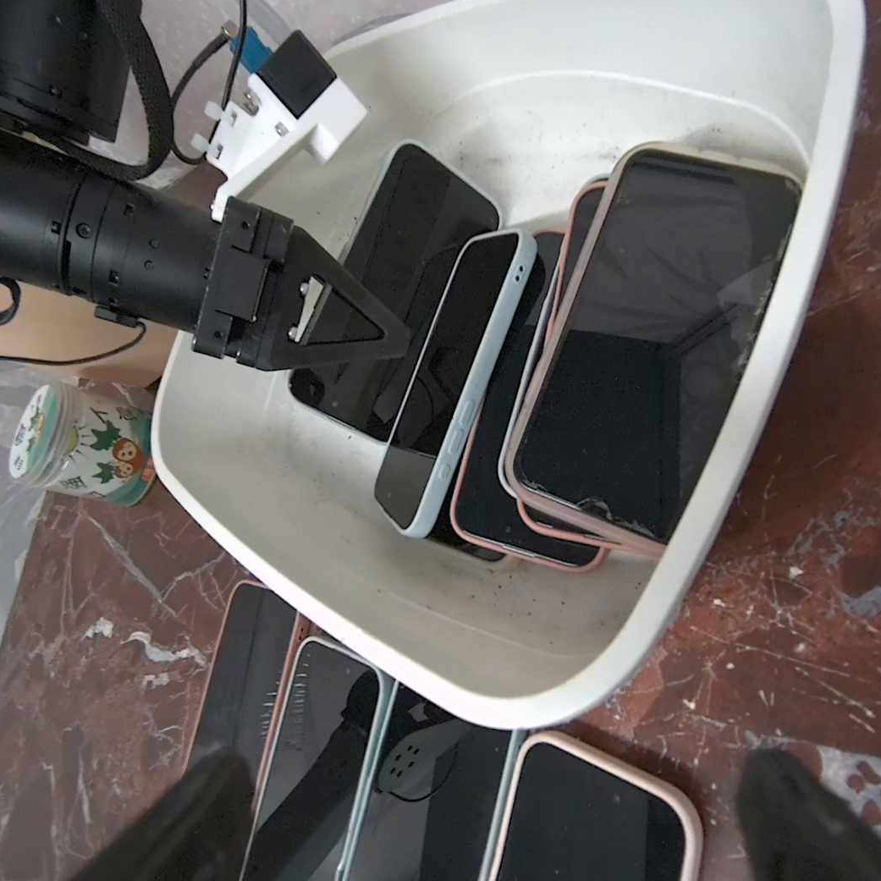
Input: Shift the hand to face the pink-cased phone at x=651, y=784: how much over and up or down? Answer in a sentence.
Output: It needs 5.7 cm right and 11.2 cm down.
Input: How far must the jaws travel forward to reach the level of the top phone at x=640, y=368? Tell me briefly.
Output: 15.3 cm or so.
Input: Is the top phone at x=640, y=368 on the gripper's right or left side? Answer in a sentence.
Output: The answer is right.
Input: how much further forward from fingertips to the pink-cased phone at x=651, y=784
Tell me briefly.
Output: About 7.5 cm.
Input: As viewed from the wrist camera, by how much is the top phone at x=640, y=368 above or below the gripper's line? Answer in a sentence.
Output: Go 1.2 cm up.
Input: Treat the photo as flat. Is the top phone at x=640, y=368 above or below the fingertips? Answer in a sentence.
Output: In the photo, the top phone at x=640, y=368 is above the fingertips.
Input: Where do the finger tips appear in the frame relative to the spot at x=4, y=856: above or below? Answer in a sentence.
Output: In the frame, the finger tips are above the spot at x=4, y=856.
